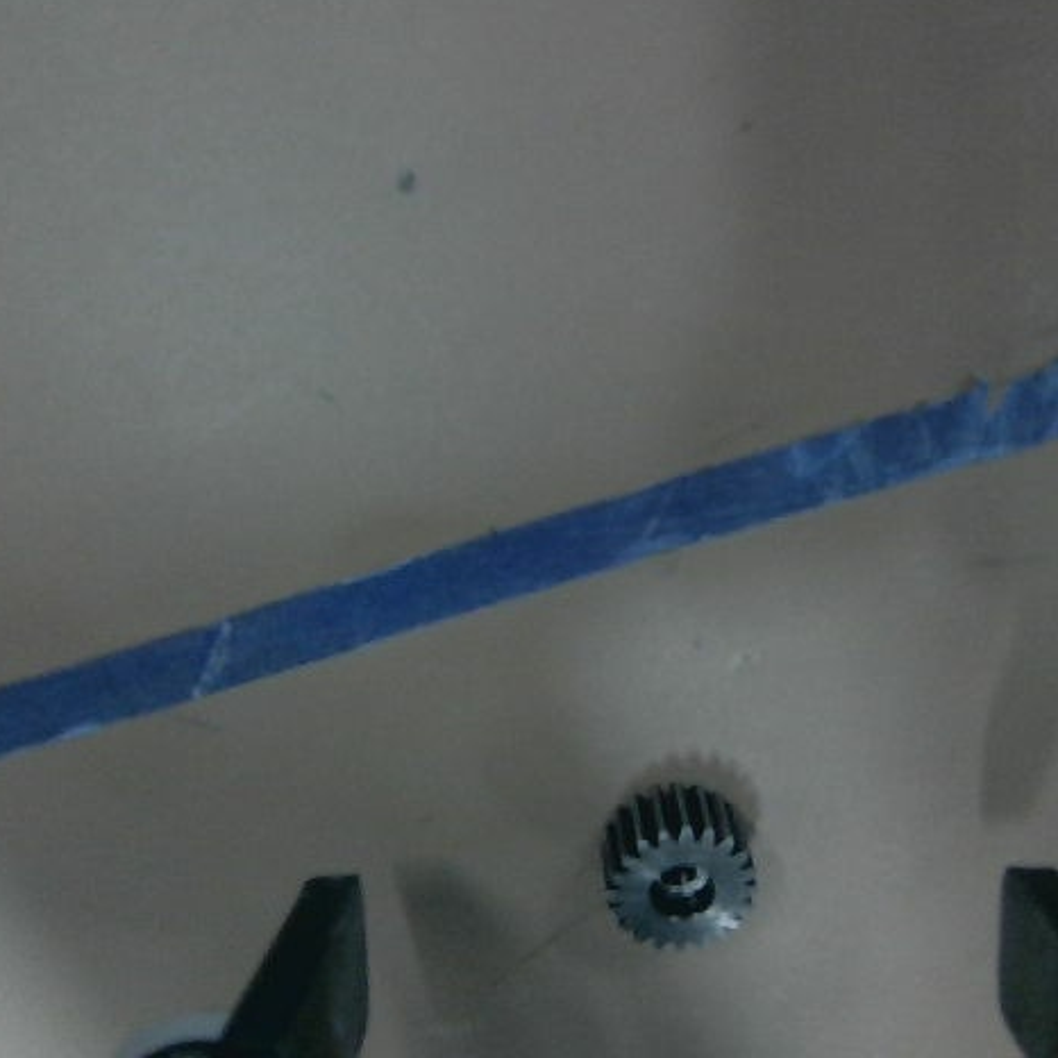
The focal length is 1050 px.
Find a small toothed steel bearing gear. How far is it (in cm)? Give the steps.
Location: (675, 847)
Opposite edges: (661, 786), (692, 942)
Apparent size = sqrt((692 - 661)**2 + (942 - 786)**2) = 159 px
Actual size ~ 2.4 cm
Distance = focal length * actual size / apparent size = 1050 * 2.4 / 159 = 15.8 cm
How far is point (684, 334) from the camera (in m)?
0.134
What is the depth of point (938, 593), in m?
0.149
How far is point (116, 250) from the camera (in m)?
0.126
